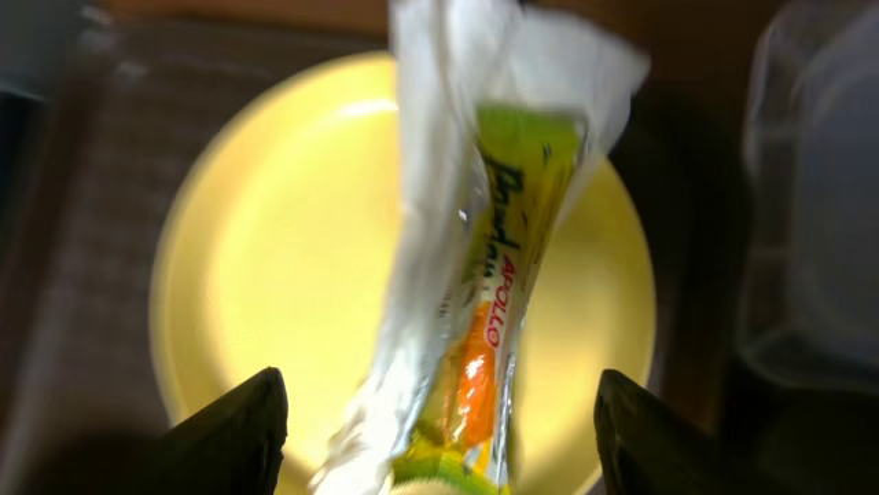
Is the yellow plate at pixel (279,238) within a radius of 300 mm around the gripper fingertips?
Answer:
yes
